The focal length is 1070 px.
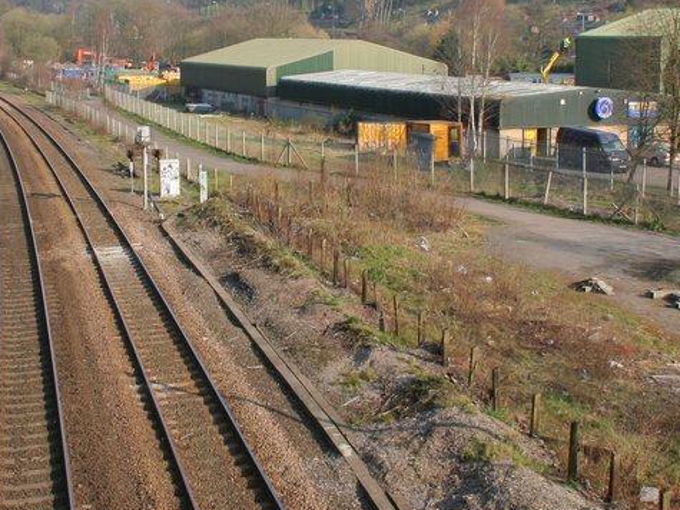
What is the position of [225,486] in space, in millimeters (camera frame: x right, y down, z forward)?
(-1178, 2356, 11191)

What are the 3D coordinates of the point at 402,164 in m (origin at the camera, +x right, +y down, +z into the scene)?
(1.96, -2.84, 33.29)

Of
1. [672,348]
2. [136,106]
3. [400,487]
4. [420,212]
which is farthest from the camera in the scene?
[136,106]

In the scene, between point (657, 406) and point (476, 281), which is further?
point (476, 281)

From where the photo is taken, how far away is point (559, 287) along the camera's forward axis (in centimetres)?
2184

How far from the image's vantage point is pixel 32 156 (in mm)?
37296

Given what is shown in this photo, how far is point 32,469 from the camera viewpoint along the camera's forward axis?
1165 centimetres

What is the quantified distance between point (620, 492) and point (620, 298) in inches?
409

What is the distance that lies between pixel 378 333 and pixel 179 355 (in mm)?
3046

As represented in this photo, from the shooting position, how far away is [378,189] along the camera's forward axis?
1119 inches

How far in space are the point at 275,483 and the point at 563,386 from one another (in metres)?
5.50

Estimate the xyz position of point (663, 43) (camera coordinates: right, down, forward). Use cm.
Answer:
(1127, -736, 3720)

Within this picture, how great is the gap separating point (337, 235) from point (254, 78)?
114 feet

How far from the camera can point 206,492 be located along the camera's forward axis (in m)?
11.0

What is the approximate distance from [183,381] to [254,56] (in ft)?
162

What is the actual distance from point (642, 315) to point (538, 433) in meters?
7.72

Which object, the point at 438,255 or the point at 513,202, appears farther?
the point at 513,202

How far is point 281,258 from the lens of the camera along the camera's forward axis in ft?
68.5

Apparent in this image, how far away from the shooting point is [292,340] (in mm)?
16353

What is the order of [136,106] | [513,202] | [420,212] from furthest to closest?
[136,106], [513,202], [420,212]

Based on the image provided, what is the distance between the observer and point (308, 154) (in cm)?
3900

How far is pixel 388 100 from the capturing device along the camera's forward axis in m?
45.4
